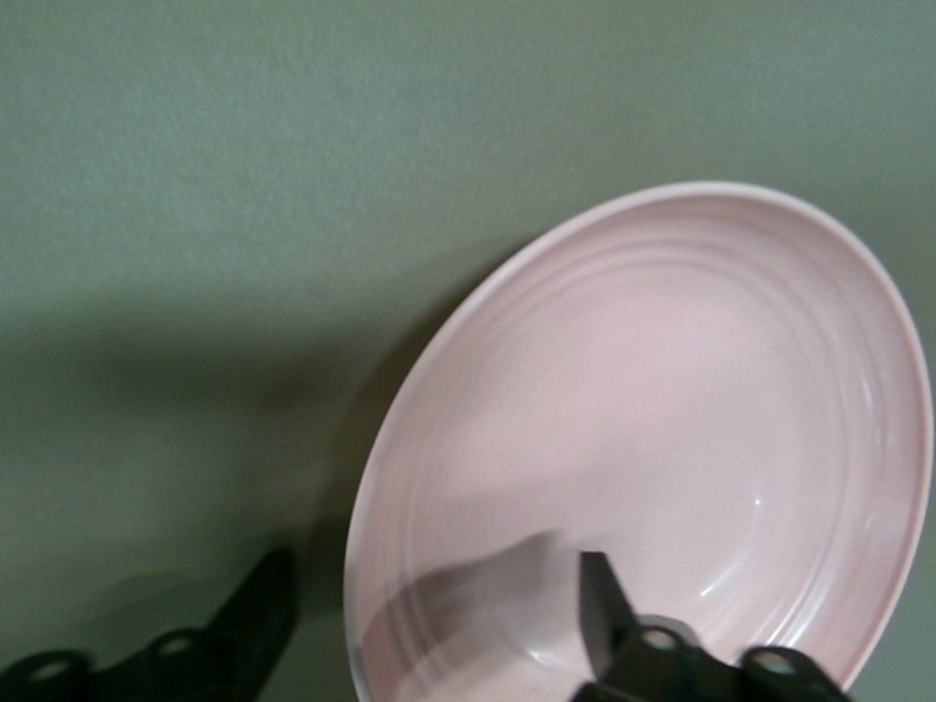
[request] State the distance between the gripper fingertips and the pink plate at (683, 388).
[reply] 9.2cm
